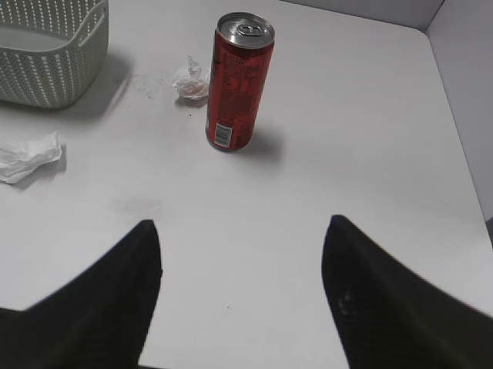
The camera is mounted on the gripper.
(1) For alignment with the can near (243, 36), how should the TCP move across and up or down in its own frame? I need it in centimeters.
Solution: right: 0.5 cm and up: 4.2 cm
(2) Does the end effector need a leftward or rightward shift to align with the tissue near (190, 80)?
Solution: left
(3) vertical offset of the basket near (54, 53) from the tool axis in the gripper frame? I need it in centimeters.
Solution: up: 2.5 cm
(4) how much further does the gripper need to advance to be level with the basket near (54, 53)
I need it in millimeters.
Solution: 280 mm
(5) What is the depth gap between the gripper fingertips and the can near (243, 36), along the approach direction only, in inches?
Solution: 10.2 in
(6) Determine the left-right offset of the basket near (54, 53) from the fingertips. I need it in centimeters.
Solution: left: 17.4 cm
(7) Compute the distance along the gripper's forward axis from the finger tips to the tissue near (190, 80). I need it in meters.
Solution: 0.363 m
